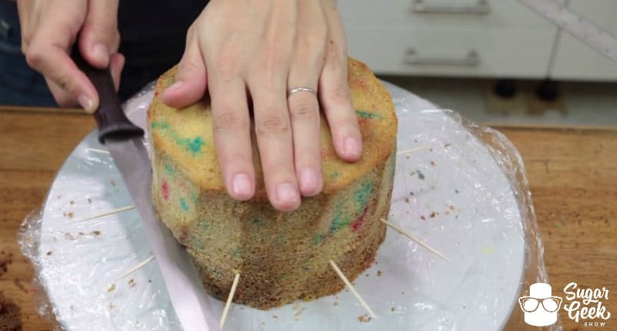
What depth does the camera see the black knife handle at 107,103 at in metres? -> 0.612 m
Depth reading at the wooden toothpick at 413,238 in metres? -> 0.615 m
